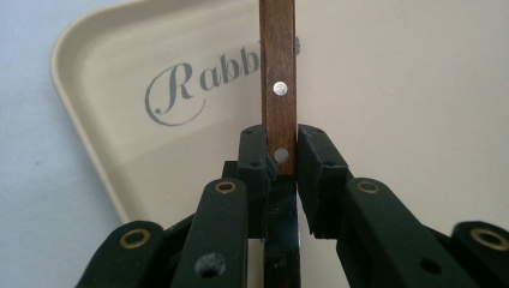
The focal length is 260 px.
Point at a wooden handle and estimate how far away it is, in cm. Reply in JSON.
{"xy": [280, 54], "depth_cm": 10.0}
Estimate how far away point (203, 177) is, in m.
0.12
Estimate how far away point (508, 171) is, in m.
0.17
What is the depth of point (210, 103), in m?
0.14
